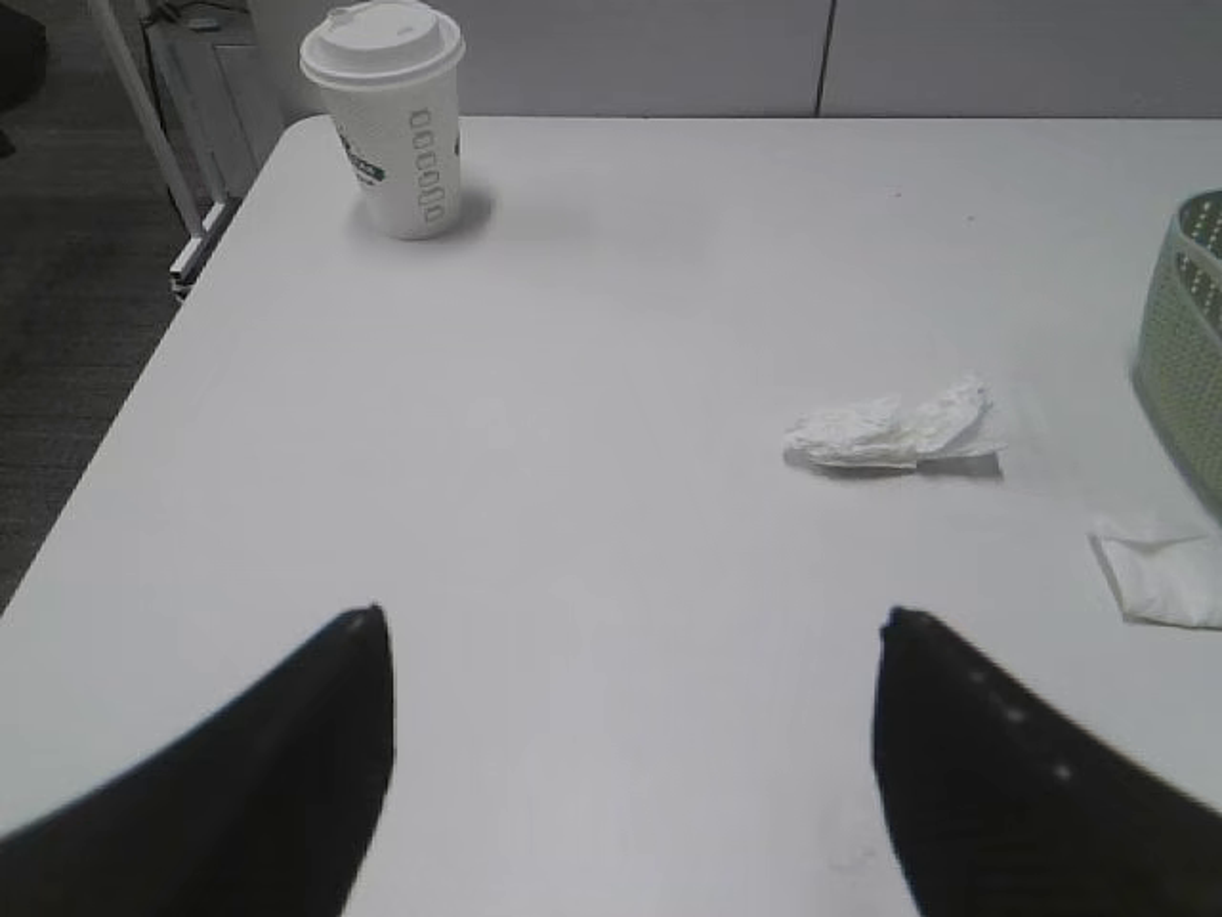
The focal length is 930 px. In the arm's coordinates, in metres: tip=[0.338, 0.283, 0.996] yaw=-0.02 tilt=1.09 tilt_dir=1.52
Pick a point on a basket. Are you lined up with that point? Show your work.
Basket: at (1177, 373)
Going straight down, the gripper lands: below the image
Error right in the image: about 0.271 m
Error up in the image: about 0.262 m
Image right, in the arm's axes = (cos(yaw), sin(yaw)) = (cos(-0.02), sin(-0.02)) = (1.000, -0.020)
Image up, in the arm's axes = (-sin(yaw), cos(yaw)) = (0.020, 1.000)
Move = error right * image right + error up * image up = 0.271 * (1.000, -0.020) + 0.262 * (0.020, 1.000) = (0.276, 0.257) m
Goal = tip + move = (0.338, 0.283) + (0.276, 0.257) = (0.614, 0.540) m
Distance to move = sqrt(0.276^2 + 0.257^2) = 0.377 m
Lined up (within 0.02 m)? 0.377 >= 0.02, so no
